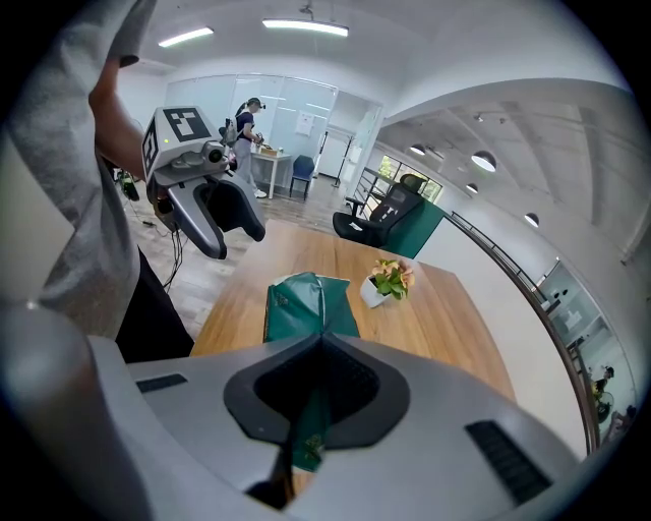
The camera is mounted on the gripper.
* **depth diff pixel column 195, row 322 - pixel column 318, row 272:** 37.3 cm
* **pixel column 288, row 217 camera distance:** 231.0 cm
* **est. distance pixel column 351, row 134 to pixel column 288, row 217:** 370.1 cm
* **distance from camera to pixel column 417, row 262:** 68.7 cm
* **pixel column 339, row 232 depth value:** 145.8 cm
* **farther target (pixel column 351, row 134, pixel column 400, row 327):** pixel column 351, row 134
